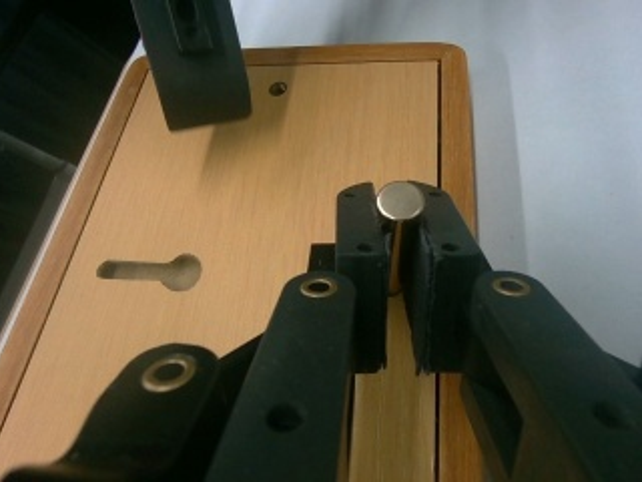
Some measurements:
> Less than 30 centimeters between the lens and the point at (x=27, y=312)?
Yes
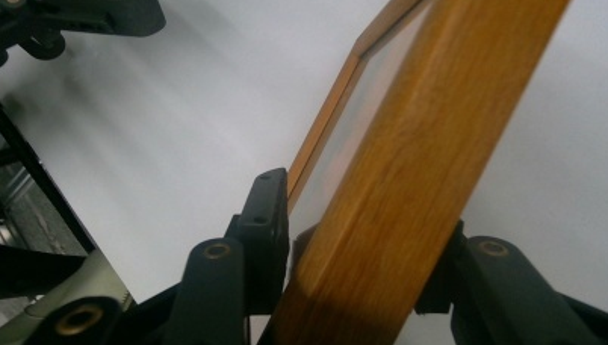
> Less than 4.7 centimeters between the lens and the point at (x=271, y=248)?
No
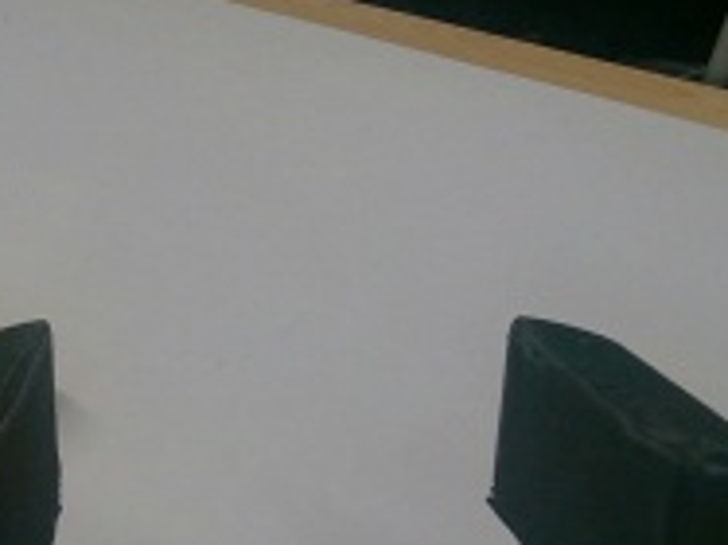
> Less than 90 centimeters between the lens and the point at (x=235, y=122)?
Yes
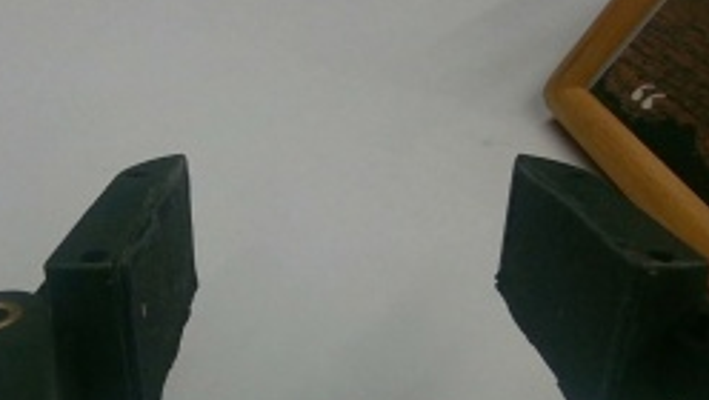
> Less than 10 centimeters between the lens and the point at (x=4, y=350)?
Yes
